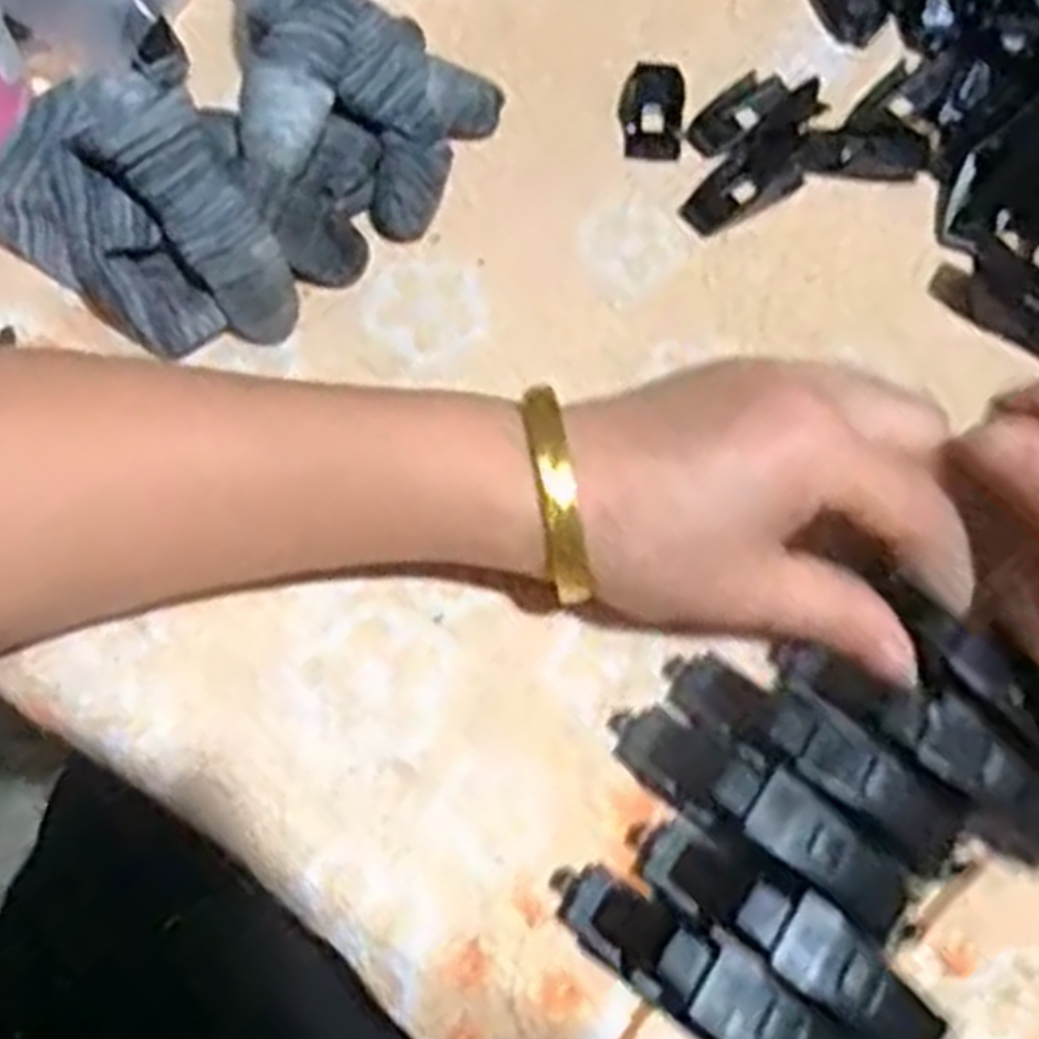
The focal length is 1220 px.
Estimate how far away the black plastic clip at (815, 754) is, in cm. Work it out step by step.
Endpoints: (680, 665), (953, 853)
True size ≈ 8.2 cm
Size in pixels = √((953 - 680)² + (853 - 665)²) = 331 px
Distance = focal length × true size / size in pixels = 1220 × 8.2 / 331 = 30.2 cm
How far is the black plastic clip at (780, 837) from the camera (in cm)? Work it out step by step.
Endpoints: (628, 720), (908, 903)
True size ≈ 8.1 cm
Size in pixels = √((908 - 628)² + (903 - 720)²) = 334 px
Distance = focal length × true size / size in pixels = 1220 × 8.1 / 334 = 29.6 cm
